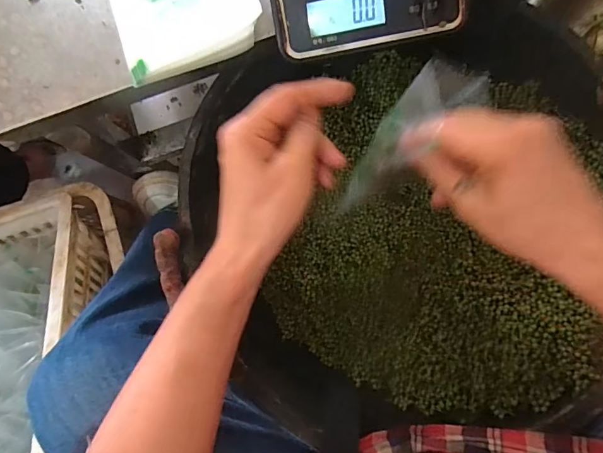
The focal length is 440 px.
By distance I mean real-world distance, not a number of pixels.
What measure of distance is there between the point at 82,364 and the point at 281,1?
1.048 ft

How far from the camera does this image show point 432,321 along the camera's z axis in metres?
0.491

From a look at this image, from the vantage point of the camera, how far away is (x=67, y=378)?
1.036 ft

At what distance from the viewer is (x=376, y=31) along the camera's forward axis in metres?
0.356

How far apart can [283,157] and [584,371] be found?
357 millimetres

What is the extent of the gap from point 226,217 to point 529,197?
6.93 inches

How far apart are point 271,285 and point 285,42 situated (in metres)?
0.293

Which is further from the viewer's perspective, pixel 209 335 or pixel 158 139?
pixel 158 139

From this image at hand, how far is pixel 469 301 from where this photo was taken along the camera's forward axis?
0.479 m

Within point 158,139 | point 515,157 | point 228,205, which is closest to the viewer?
point 515,157

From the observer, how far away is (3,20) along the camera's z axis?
1.254 feet

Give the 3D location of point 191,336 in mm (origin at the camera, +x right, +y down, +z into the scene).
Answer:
(-69, 67, 264)

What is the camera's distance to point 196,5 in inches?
13.99

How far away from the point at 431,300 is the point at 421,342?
48mm

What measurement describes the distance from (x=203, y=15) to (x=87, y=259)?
360mm

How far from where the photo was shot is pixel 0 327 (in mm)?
486

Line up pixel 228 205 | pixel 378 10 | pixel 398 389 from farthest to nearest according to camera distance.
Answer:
pixel 398 389, pixel 378 10, pixel 228 205

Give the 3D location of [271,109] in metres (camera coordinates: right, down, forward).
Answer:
(-0.020, -0.073, 0.273)

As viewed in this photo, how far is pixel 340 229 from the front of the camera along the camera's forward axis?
22.08 inches

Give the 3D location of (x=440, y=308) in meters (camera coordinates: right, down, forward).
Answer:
(0.152, 0.091, 0.491)

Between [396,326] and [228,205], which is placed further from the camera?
[396,326]

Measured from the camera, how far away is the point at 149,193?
2.084 ft

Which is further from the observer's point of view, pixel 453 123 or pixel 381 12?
pixel 381 12
